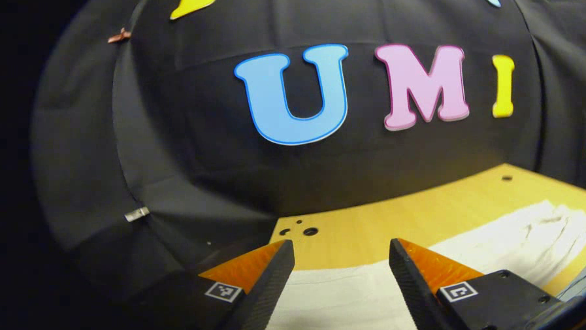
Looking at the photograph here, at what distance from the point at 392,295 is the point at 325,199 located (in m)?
0.468

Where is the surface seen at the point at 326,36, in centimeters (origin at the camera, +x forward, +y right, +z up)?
(48.6, 7.6, 41.4)

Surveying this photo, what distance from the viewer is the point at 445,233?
0.450 m

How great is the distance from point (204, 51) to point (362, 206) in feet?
2.766

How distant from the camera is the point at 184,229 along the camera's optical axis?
646 mm

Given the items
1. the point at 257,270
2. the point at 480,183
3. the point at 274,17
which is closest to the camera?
the point at 257,270

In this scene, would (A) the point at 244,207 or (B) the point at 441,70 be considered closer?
(B) the point at 441,70

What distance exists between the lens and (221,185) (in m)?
0.733

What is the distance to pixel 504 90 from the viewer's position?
0.448 m

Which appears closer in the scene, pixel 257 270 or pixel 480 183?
pixel 257 270

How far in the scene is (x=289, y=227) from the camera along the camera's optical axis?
74.9cm

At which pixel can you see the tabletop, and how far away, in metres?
[380,222], 0.629 metres

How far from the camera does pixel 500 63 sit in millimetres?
402

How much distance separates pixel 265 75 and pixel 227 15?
0.283 meters

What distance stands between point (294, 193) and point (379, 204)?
33.0 cm

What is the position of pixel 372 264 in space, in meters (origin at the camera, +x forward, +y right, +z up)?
(0.451, 0.183, -0.293)

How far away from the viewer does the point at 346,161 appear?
0.652m

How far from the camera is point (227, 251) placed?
2.434 ft
